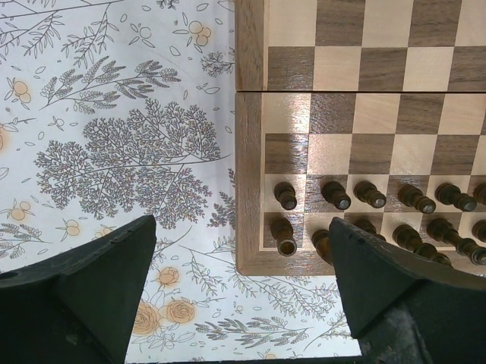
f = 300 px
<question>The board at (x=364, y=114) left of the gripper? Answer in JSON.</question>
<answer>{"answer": false}</answer>
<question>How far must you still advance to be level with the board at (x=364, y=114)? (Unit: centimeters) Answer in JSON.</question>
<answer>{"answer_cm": 8.9}</answer>
